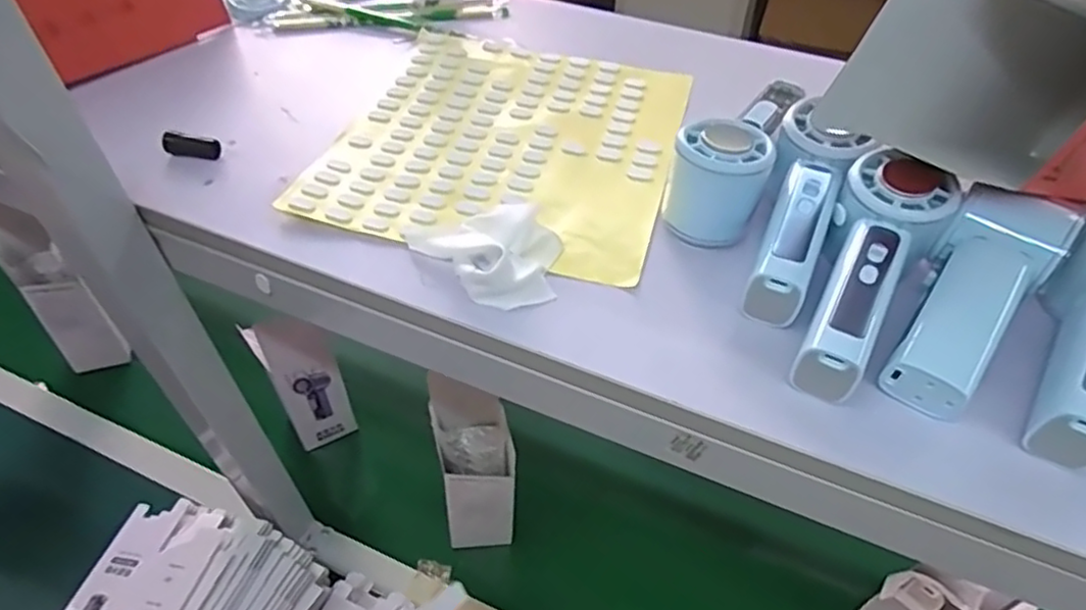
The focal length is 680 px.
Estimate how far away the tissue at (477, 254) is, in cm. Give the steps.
Endpoints: (407, 247), (563, 247)
Physical size ≈ 9.4 cm
Apparent size = 563 − 407 = 156 px
Depth = focal length × physical size / apparent size = 680 × 9.4 / 156 = 41.0 cm
